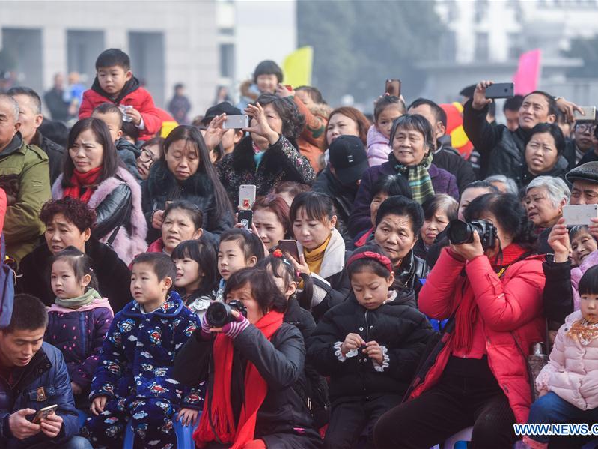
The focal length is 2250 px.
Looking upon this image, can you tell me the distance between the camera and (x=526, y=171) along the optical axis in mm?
14526

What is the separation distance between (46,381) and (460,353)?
190 cm

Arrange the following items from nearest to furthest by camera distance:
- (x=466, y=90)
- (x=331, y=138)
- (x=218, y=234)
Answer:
1. (x=218, y=234)
2. (x=331, y=138)
3. (x=466, y=90)

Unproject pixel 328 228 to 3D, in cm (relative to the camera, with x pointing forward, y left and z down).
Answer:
(1196, -16, 2)

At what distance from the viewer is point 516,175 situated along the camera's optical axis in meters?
14.8

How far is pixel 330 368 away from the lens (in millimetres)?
10289

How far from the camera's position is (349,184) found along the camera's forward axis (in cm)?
1403

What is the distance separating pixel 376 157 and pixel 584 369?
19.8ft

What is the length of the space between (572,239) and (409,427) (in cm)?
148

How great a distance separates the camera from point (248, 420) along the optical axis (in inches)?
386

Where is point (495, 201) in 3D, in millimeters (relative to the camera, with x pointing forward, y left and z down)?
(10267, -895, -106)

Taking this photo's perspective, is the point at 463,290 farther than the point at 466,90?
No

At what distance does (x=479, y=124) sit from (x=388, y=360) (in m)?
4.80

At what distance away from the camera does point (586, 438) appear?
30.1ft

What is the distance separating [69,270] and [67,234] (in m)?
0.68

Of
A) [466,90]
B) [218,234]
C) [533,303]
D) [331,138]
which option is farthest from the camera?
[466,90]

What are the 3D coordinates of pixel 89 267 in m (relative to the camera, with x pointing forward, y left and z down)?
(11.31, 1.05, 0.21)

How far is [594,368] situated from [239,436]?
1626 mm

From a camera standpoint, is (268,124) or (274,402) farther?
(268,124)

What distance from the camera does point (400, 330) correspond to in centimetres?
1037

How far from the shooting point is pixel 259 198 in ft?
44.7

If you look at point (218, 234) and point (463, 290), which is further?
point (218, 234)

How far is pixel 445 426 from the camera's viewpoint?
9954 millimetres
